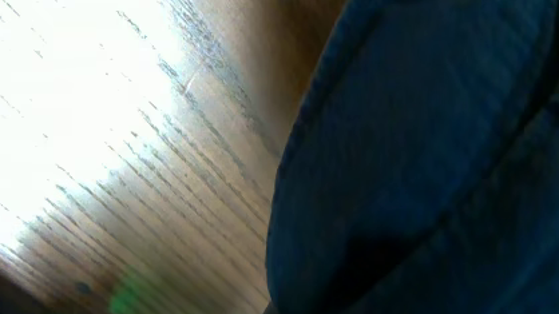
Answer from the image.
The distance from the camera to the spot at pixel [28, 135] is 0.152 m.
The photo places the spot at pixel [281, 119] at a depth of 0.160 m.
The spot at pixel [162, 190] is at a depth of 0.167 m.
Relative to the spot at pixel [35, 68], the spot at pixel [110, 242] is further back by 0.032 m.
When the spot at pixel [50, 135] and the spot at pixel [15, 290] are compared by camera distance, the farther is the spot at pixel [15, 290].
